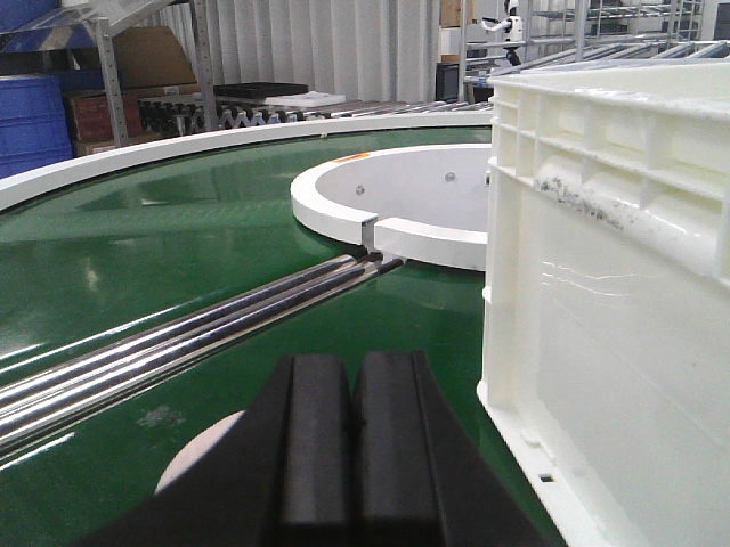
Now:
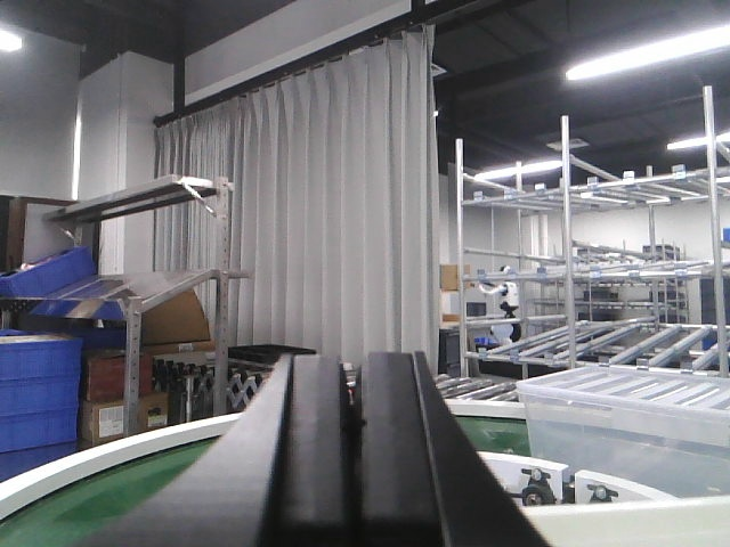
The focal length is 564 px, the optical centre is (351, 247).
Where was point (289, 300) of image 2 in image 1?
[274, 33]
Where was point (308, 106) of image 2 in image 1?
out of view
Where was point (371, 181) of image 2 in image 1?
out of view
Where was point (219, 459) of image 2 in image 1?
on the gripper
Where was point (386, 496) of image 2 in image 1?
on the gripper
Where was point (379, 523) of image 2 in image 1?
on the gripper
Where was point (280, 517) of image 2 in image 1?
on the gripper
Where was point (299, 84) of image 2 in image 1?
out of view
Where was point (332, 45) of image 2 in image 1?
out of view
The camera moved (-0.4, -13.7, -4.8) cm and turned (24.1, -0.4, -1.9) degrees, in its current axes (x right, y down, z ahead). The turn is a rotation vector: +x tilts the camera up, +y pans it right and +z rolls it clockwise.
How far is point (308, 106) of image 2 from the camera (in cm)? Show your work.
In image 1: out of view, so can't triangulate
Depth ≈ 376.9 cm
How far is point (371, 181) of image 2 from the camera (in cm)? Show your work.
In image 1: out of view, so can't triangulate
Depth ≈ 329.8 cm
